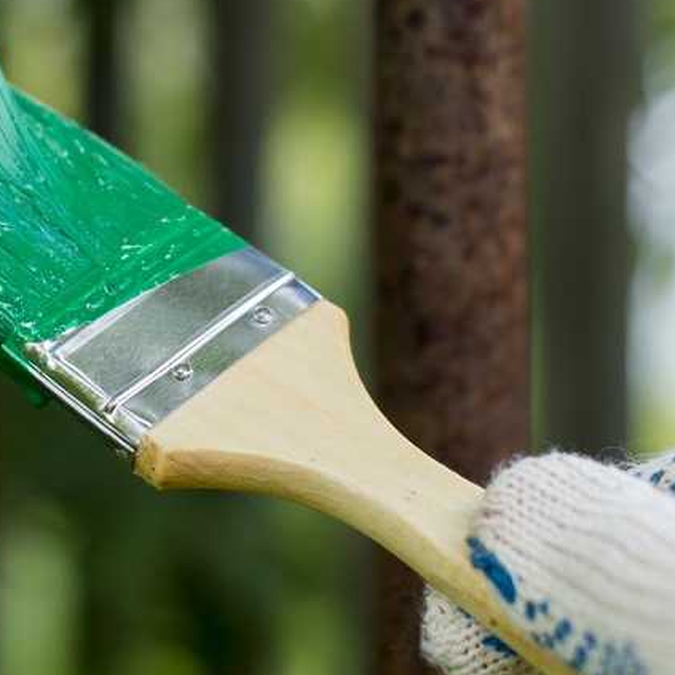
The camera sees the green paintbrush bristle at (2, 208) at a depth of 50.7 cm.
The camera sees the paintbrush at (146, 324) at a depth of 50.1 cm.
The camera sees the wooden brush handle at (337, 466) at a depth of 49.2 cm.
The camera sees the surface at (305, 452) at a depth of 49.5 cm.
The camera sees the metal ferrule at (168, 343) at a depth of 50.1 cm.
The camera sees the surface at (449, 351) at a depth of 56.7 cm.
